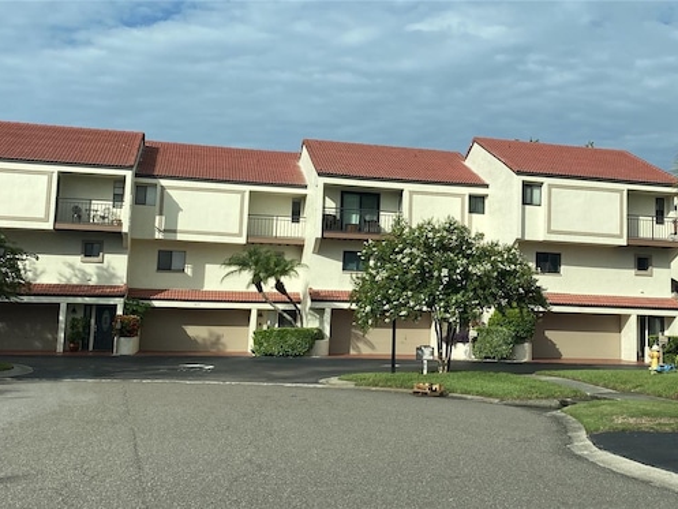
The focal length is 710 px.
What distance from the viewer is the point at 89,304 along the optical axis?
33.7m

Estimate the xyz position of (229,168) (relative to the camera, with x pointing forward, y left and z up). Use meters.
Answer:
(37.57, 5.78, 4.55)

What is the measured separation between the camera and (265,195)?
3716 centimetres

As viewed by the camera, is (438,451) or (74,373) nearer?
(438,451)

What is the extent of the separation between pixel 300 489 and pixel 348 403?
26.6 feet

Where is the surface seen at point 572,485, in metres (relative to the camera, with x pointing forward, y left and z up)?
(7.70, -2.49, -2.47)

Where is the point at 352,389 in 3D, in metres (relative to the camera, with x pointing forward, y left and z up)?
(19.58, -0.37, -3.71)

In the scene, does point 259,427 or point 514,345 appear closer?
point 259,427

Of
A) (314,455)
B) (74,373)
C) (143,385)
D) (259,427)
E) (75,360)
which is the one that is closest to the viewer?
(314,455)

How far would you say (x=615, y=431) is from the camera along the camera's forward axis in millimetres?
11313

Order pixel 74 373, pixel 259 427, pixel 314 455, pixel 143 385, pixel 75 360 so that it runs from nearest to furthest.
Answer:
1. pixel 314 455
2. pixel 259 427
3. pixel 143 385
4. pixel 74 373
5. pixel 75 360

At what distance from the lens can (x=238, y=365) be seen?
2771 centimetres

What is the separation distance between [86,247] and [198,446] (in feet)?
89.4

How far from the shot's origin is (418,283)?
67.9ft

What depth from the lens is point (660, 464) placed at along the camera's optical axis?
877 cm

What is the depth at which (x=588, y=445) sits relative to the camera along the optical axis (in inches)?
409

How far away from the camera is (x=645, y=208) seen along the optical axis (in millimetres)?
38756

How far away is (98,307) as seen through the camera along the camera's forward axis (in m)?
33.9

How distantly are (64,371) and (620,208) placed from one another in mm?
27794

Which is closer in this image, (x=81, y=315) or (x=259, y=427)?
(x=259, y=427)

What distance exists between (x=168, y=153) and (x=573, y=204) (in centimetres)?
2157

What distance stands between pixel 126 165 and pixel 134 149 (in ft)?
8.45

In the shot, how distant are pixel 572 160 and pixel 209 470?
3527cm
